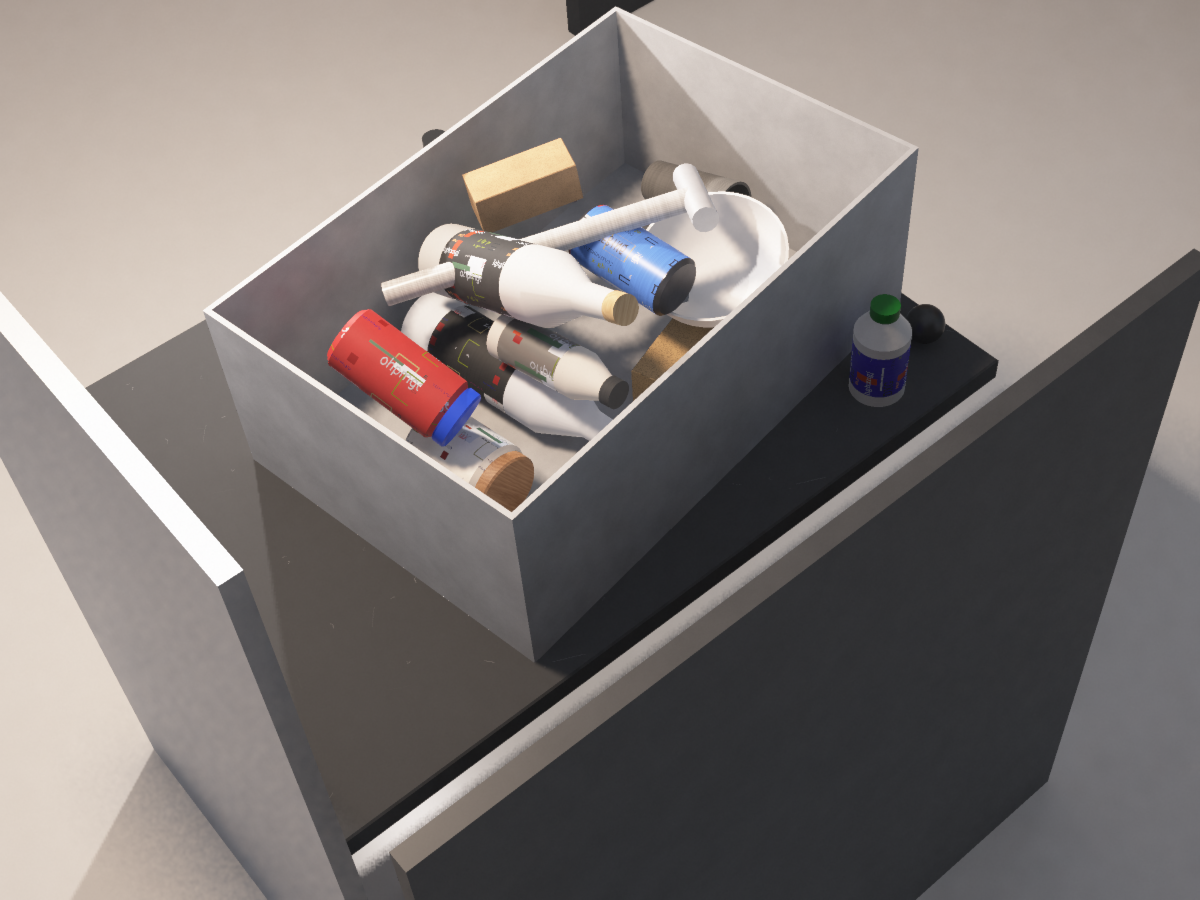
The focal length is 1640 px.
> From the camera, how far is the box at x=523, y=186? Round it.
5 feet
> the depth at the bottle at x=880, y=353? Round it.
5 feet
> What is the distance between the camera and the ball at x=926, y=323? Round it.
6 feet
> Camera distance of the point at x=296, y=322? Round it.
5 feet
> Report the depth value at the point at x=661, y=244. Round it.
5 feet
> i need the depth for the point at x=373, y=303
Round it.
6 feet
> Let me know the depth of the point at x=220, y=357. Round it.
5 feet
> i need the depth for the point at x=574, y=531
Round it.
5 feet
